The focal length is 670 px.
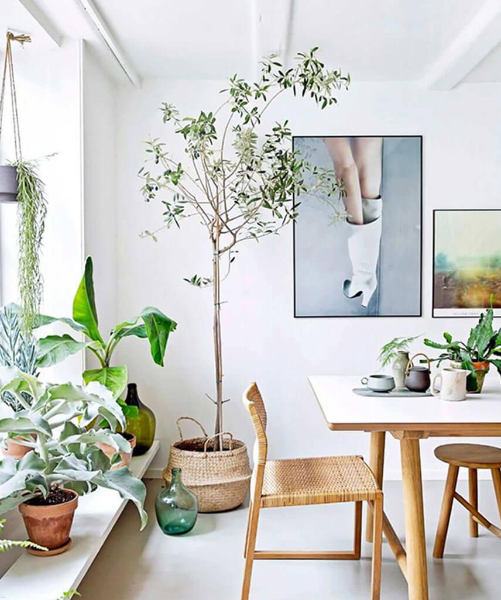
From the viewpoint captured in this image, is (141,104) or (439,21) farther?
(141,104)

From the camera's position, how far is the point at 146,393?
4375mm

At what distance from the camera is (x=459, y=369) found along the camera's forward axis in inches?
112

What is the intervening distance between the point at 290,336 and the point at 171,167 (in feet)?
4.37

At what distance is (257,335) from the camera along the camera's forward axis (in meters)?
4.36

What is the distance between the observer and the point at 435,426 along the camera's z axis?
7.43 feet

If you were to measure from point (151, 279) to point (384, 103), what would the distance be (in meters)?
1.89

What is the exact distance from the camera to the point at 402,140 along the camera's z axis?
431 cm

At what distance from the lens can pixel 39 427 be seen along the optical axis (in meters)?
2.41

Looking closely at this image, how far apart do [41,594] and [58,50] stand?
8.72ft

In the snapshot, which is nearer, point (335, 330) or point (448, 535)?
point (448, 535)

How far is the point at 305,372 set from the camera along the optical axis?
437 centimetres

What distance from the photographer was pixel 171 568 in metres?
2.98

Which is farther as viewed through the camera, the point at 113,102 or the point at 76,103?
the point at 113,102

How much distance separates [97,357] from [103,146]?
4.26 feet

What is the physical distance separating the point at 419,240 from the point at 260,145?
119 centimetres

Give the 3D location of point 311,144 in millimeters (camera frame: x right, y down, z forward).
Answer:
(394, -999, 4294)

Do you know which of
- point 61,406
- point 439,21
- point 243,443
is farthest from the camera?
point 243,443

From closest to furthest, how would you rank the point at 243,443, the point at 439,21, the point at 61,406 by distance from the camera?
1. the point at 61,406
2. the point at 439,21
3. the point at 243,443

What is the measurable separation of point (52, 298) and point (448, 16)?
2480mm

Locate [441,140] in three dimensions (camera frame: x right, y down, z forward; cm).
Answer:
(124, -104, 433)

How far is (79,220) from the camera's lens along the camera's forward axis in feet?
11.7

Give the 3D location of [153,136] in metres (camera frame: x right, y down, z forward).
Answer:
(-0.63, -1.06, 4.32)
